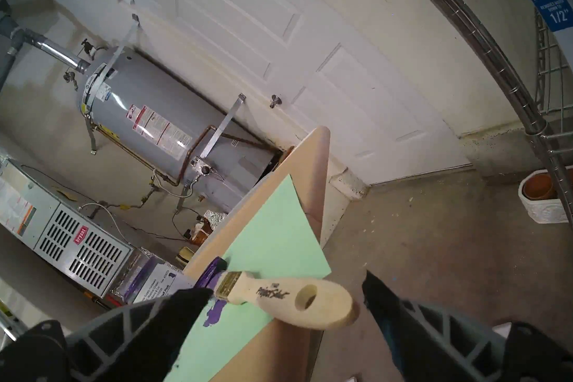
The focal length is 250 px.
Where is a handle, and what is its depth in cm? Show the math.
Location: (301, 298)
Opposite edges: (289, 323), (298, 277)
Apparent size = √((298 - 289)² + (323 - 277)²) = 47 px
Physical size ≈ 2.0 cm
Depth = focal length × physical size / apparent size = 250 × 2.0 / 47 = 10.6 cm
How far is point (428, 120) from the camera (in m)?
0.971
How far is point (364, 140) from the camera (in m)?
1.358
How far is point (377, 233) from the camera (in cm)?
138.5
